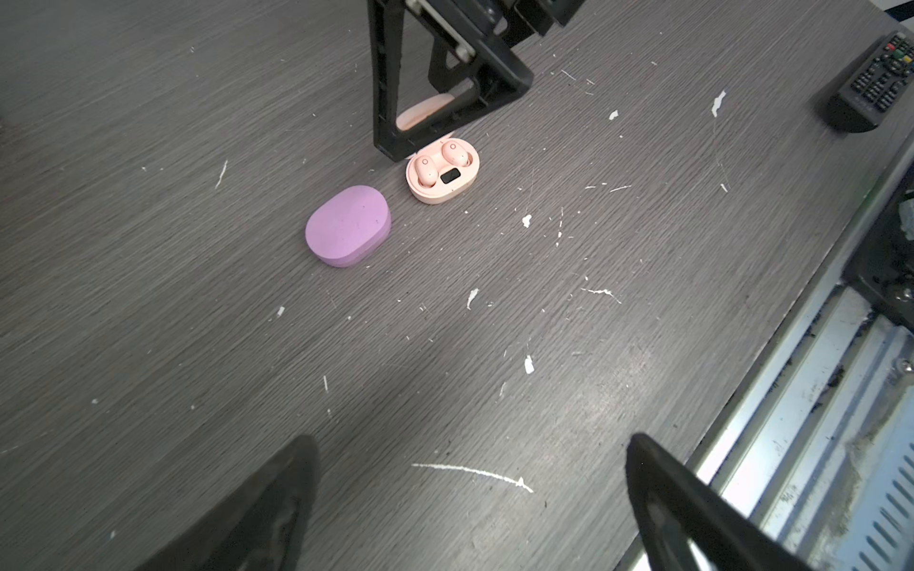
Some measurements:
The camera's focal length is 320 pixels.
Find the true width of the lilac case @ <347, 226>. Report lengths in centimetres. 5.9cm or so.
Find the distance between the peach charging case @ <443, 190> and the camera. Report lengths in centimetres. Approximately 24.2cm.
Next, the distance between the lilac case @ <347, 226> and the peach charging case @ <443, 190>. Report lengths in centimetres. I get 7.4cm.
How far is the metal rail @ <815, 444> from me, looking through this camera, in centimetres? Somewhere near 22.7cm.
